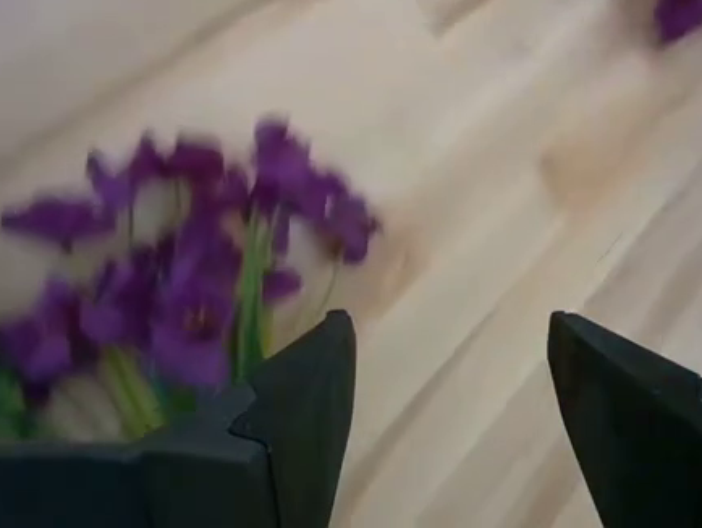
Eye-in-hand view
Give the depth of the blossom seen at (63, 221) relative to the camera.
=> 18.5 cm.
What's the blossom seen at (63, 221)'s width?
=> 1.7 cm.
